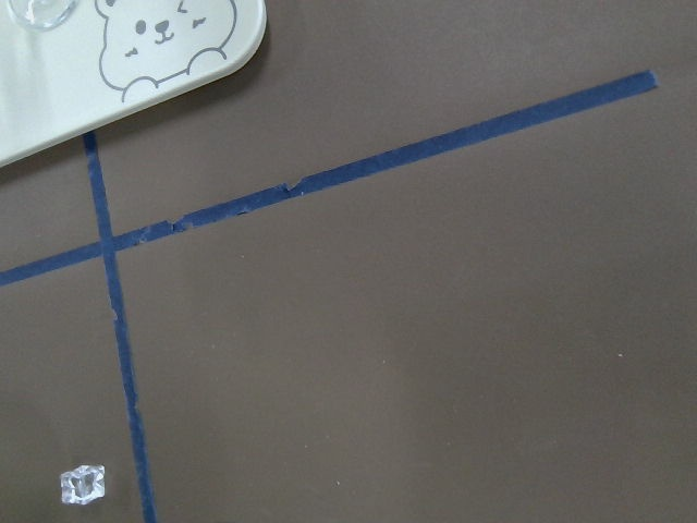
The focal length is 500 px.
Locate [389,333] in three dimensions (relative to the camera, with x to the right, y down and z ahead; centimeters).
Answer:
(2.1, 4.0, 27.2)

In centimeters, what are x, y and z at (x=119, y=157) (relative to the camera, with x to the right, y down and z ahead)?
(-15.1, -6.7, 32.9)

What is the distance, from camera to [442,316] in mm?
265

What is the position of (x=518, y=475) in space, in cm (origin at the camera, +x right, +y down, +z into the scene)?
(8.4, 10.7, 25.0)

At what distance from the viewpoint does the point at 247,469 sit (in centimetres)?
29.1

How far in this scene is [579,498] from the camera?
0.791ft

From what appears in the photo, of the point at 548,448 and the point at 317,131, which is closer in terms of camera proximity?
the point at 548,448

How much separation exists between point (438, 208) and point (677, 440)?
0.16 metres

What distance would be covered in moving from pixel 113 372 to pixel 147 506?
0.09 m

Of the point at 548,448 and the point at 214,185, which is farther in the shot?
the point at 214,185

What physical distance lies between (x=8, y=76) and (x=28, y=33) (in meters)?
0.03

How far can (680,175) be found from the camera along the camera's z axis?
237 mm

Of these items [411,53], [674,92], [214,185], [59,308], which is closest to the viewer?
[674,92]

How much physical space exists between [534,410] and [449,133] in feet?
0.49

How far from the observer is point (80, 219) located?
335mm

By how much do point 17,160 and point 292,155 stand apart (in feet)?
0.69

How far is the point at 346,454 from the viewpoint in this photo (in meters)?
0.28

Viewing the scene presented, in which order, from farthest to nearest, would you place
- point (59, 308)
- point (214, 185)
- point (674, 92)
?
point (59, 308)
point (214, 185)
point (674, 92)

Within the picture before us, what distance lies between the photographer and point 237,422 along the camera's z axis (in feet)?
0.97

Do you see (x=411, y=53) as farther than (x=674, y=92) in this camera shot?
Yes

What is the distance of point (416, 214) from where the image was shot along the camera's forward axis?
0.890ft

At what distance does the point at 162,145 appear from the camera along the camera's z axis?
32.0cm

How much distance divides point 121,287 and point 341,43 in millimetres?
204
